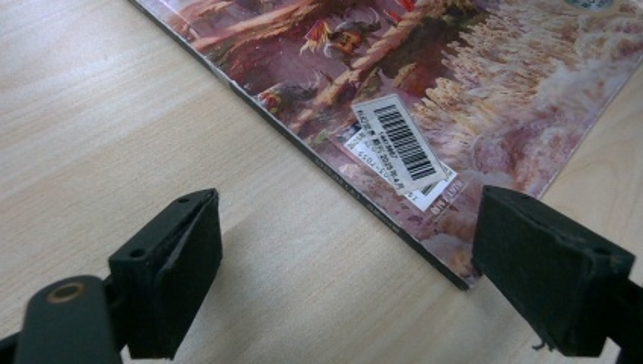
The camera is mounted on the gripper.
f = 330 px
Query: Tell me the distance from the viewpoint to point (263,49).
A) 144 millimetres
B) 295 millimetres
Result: A)
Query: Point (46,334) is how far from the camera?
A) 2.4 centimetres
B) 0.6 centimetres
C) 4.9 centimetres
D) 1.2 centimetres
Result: C)
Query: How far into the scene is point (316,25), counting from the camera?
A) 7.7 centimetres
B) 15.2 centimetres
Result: B)
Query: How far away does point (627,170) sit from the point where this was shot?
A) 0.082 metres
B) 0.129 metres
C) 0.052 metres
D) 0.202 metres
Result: B)
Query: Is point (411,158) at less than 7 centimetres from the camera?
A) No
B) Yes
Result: A)
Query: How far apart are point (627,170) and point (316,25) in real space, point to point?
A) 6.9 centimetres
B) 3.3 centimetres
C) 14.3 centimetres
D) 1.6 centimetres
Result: C)
